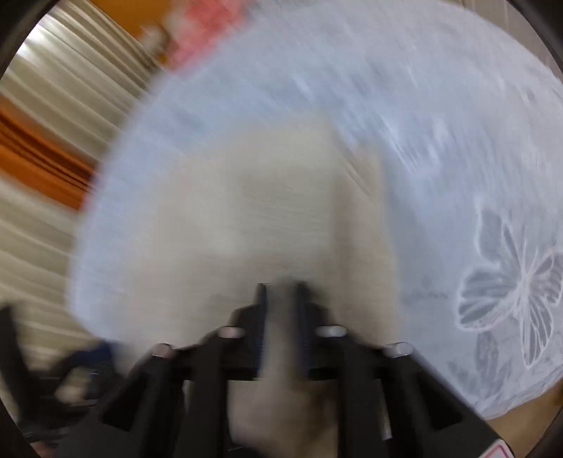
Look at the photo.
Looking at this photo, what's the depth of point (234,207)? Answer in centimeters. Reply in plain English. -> Depth: 23 cm.
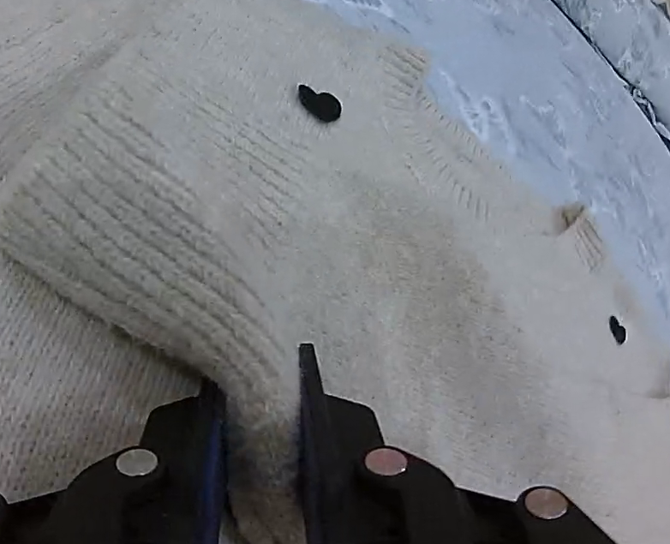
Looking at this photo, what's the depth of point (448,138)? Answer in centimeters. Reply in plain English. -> Depth: 25 cm.
